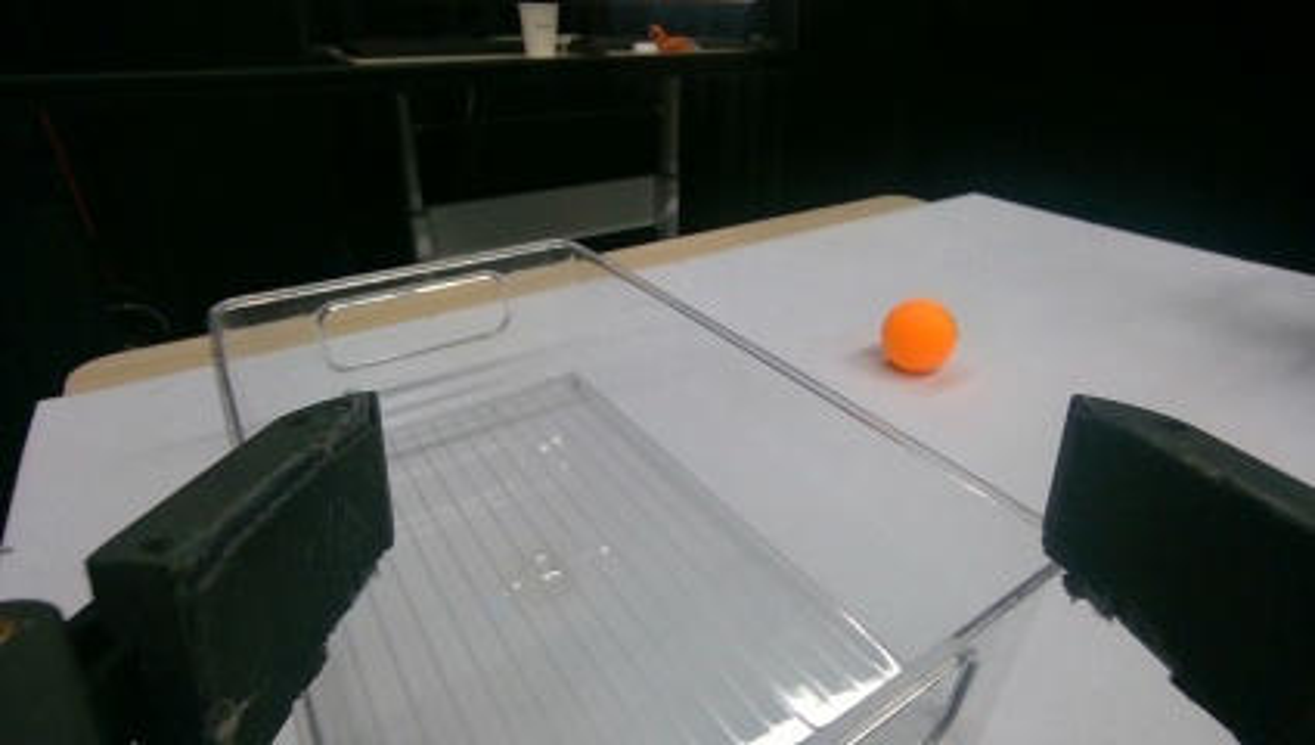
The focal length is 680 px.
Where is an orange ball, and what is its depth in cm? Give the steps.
Position in the image: (919, 333)
Edges: (919, 299), (919, 374)
Apparent size = 374 - 299 = 75 px
Actual size ≈ 4.2 cm
Depth = focal length · actual size / apparent size = 680 · 4.2 / 75 = 38.1 cm
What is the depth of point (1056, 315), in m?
0.476
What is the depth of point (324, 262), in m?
1.320
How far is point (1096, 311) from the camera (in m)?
0.484
